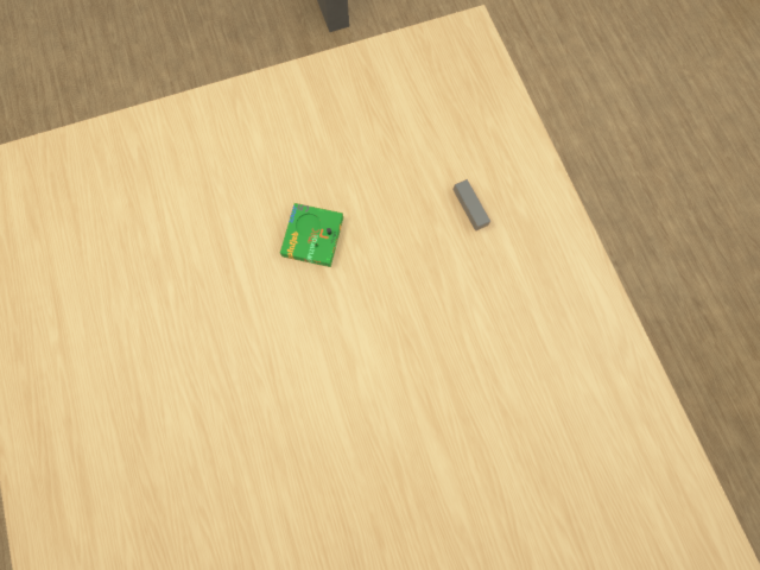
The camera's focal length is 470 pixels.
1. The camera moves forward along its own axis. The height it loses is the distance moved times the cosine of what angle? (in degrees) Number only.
14
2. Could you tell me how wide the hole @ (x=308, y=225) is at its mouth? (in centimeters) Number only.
2.9
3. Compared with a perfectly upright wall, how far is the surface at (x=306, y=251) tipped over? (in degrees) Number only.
89
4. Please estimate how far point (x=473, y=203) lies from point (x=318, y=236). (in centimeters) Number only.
18.4
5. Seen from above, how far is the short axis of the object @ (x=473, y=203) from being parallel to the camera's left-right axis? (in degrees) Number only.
26
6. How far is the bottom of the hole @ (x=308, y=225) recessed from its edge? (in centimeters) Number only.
0.3
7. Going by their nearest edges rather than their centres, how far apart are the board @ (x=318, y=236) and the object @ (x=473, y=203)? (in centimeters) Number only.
13.6
